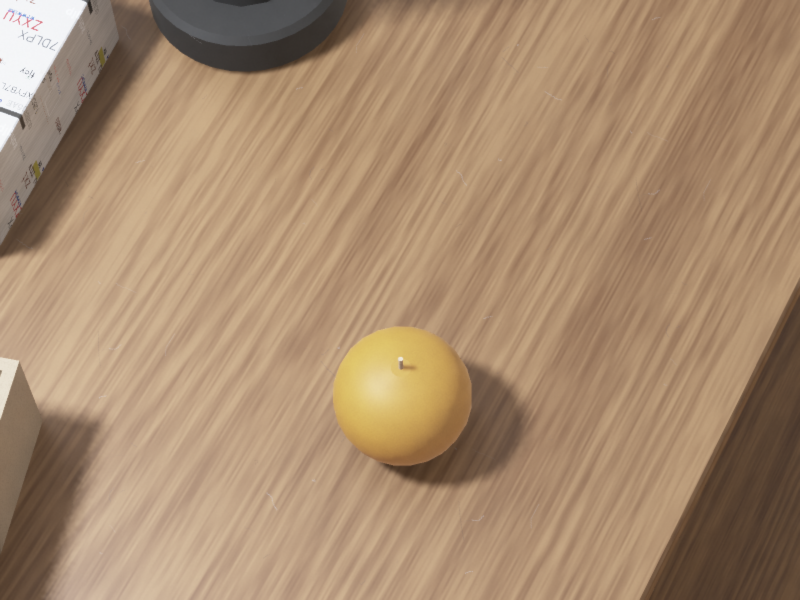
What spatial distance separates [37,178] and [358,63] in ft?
0.665

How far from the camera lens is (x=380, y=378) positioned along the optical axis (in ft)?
3.859

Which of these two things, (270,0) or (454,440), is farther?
(270,0)

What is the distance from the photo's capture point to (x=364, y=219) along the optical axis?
1.299 m

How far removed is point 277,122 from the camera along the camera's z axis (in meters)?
1.331

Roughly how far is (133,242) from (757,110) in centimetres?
37.4

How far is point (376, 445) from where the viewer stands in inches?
46.62

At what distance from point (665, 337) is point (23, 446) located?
14.14 inches

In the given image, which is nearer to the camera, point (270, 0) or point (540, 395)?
point (540, 395)

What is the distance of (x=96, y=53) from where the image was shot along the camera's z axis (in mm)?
1334

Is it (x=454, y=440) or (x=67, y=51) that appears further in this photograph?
(x=67, y=51)

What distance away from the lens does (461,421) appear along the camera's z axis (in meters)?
1.193

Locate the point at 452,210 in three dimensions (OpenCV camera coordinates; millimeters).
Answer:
(30, -52, 1300)

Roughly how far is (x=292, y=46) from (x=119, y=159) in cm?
12.2

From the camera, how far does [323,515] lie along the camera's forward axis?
1.214m

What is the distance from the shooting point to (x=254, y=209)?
1304 mm

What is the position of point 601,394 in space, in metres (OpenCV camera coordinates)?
(0.111, 0.052, 1.243)

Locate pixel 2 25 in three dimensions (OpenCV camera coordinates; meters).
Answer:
(-0.227, -0.157, 1.287)

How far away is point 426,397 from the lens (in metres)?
1.174

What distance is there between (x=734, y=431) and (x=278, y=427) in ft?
3.241

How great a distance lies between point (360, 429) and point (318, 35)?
10.95 inches
